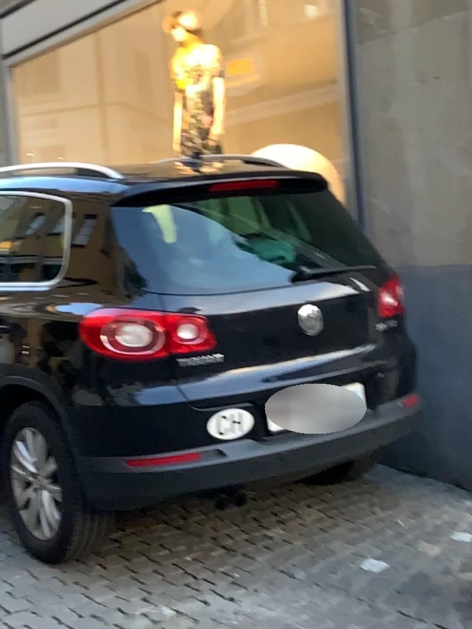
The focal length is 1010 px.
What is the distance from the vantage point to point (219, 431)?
151 inches

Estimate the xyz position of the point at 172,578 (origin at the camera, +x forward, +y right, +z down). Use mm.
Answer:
(3952, -248, 1023)

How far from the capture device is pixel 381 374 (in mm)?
4292

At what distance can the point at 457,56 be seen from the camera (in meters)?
4.72

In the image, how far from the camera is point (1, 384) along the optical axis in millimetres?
4511

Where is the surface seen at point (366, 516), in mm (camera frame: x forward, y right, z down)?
(4602, 587, 908)

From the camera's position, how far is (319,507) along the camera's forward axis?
474 cm

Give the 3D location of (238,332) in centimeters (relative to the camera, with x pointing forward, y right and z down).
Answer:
(395, 1, 7)

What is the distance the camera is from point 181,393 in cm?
377

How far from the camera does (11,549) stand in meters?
4.27

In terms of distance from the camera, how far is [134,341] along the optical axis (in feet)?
12.5

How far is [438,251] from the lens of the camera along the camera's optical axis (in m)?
4.97
